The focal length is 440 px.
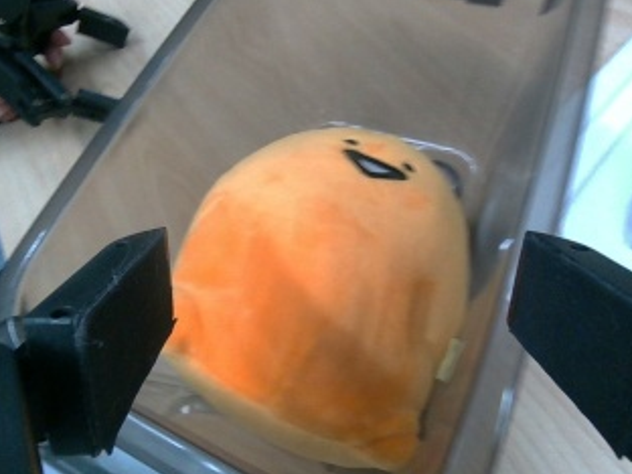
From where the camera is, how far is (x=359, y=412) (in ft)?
0.47

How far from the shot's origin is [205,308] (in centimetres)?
15.6

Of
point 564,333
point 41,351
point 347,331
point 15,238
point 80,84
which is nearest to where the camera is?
point 41,351

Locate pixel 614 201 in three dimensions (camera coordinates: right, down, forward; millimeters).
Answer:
(172, -20, 259)

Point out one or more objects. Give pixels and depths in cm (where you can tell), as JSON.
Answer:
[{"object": "orange plush toy", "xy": [325, 304], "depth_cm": 14.6}, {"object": "clear plastic bin", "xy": [517, 244]}, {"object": "desk", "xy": [21, 165], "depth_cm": 34.6}]

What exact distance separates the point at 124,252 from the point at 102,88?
351mm

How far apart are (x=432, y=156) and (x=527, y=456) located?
0.18m

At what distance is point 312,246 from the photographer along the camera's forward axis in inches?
5.93

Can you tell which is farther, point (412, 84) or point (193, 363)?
point (412, 84)

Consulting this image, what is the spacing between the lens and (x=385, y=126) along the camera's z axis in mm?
312

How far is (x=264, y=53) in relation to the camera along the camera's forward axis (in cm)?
36.1

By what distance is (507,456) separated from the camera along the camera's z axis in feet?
0.71

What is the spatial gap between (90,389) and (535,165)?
138mm

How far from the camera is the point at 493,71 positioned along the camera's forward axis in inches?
12.58

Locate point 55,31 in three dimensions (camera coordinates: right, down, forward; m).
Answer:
(-0.216, -0.171, 0.353)

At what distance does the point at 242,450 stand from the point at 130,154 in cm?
23.0

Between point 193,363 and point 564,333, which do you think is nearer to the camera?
point 564,333

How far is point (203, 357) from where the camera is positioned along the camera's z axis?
0.499ft
